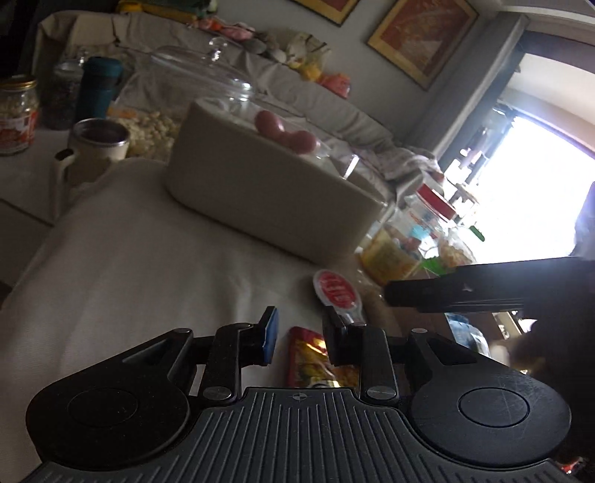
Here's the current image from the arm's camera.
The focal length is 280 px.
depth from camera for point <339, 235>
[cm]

30.0 centimetres or so.

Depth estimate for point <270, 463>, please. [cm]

Its depth is about 4.0 centimetres.

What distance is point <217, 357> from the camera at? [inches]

It's 3.0 inches away.

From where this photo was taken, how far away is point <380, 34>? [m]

1.661 metres, roughly.

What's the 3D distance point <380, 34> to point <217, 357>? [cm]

Looks like 242.7 centimetres.

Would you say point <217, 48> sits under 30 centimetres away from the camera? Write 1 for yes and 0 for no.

0

